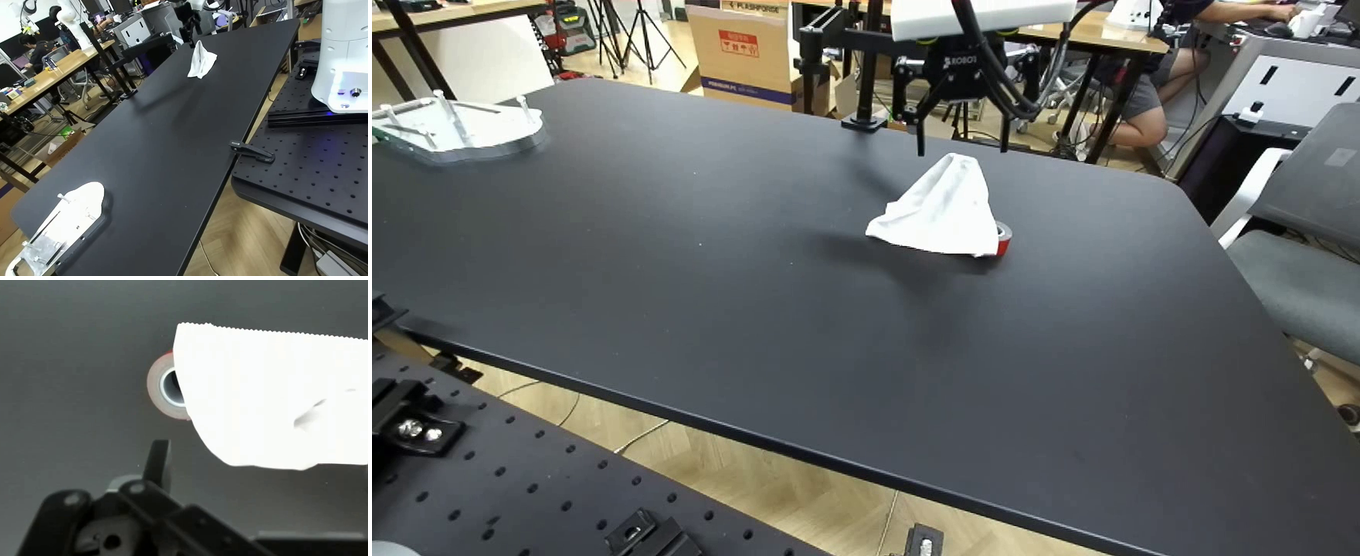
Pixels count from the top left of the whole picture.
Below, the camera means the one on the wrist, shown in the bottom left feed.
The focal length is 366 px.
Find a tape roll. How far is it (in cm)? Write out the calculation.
Position in the image: (155, 391)
Opposite edges: (156, 360), (172, 418)
Span in pixels = √((172 − 156)² + (418 − 360)²) = 60 px
Physical span ≈ 4.6 cm
Depth = focal length × physical span / span in pixels = 366 × 4.6 / 60 = 28.1 cm
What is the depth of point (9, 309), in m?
0.298
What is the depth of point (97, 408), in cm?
31.8
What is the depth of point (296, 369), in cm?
26.8
